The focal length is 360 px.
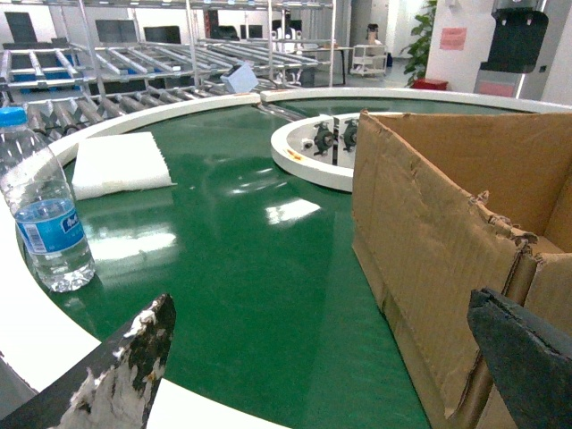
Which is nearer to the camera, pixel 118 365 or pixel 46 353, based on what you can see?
pixel 118 365

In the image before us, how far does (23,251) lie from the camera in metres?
0.443

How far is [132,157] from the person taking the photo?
0.779 m

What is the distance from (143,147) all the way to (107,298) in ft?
1.639

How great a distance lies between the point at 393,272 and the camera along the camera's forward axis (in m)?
0.351

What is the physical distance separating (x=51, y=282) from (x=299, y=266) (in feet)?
1.000

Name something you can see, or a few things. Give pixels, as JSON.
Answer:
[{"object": "water bottle", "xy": [45, 214]}]

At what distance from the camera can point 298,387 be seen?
1.091 feet

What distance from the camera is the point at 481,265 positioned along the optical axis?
0.208 metres

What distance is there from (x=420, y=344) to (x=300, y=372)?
117 mm

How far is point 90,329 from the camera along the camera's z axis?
392mm

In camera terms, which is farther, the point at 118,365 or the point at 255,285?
the point at 255,285

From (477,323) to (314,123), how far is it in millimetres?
993

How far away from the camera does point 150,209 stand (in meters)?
0.651

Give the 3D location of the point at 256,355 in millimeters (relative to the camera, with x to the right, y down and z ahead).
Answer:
(-40, 132, 365)

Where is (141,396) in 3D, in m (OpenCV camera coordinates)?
(-0.035, 0.039, 0.082)

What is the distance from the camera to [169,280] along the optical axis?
47.3cm

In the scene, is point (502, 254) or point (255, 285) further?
point (255, 285)
